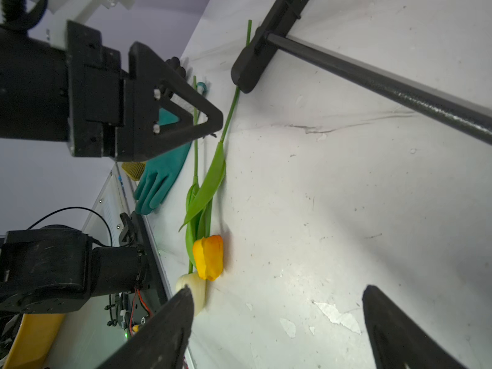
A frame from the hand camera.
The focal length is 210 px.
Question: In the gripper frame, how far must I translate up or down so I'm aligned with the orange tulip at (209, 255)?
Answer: down by 81 millimeters

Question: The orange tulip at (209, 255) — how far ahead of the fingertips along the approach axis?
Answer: 104 millimeters

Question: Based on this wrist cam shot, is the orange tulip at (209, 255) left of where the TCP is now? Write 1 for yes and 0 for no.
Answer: 1

